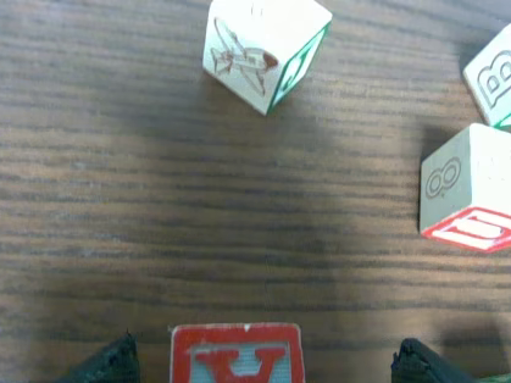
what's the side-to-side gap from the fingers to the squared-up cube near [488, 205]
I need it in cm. Right: 6.8 cm.
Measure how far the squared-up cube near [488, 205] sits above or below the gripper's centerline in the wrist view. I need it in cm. Up: 2.4 cm.
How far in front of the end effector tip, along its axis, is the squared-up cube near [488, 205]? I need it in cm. 3.8 cm.
